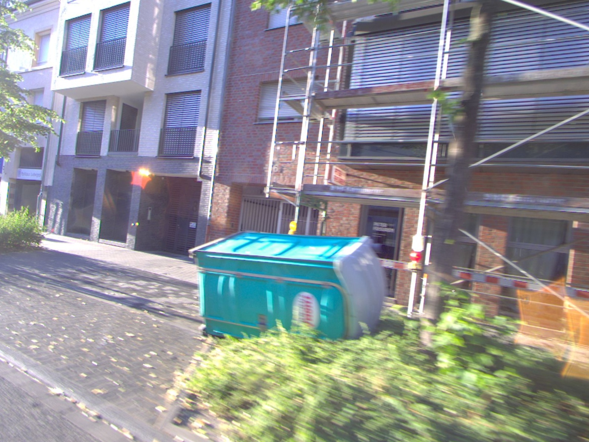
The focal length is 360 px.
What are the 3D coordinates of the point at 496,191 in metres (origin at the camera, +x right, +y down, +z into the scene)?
(4.36, -0.61, 7.99)

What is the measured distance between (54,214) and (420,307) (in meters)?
15.6

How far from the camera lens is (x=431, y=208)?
747 centimetres

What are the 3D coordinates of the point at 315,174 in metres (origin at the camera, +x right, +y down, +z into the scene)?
(0.57, -1.22, 9.99)

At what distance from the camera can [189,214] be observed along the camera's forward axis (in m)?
15.6

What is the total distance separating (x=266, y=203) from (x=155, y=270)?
16.6 feet

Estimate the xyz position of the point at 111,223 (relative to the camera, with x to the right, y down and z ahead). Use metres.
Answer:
(-7.52, 0.08, 14.74)

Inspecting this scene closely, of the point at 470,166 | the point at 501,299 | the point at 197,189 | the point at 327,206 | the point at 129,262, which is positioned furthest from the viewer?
the point at 197,189

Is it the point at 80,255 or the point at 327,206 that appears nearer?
the point at 327,206

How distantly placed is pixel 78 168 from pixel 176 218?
15.9 feet

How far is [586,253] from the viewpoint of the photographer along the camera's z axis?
7.19 metres

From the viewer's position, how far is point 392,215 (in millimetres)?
15071

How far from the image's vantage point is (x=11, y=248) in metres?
9.90

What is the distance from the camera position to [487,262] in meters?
7.96

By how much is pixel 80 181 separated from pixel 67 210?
4.41ft

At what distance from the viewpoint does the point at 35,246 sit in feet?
34.7

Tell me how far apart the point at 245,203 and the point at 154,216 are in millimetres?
4200

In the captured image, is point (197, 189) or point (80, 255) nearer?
point (80, 255)

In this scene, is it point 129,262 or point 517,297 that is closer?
point 517,297

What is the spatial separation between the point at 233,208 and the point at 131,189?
5565 millimetres

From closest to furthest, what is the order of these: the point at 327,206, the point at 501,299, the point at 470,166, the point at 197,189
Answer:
the point at 470,166
the point at 501,299
the point at 327,206
the point at 197,189

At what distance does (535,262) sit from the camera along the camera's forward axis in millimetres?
7981

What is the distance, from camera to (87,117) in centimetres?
1532
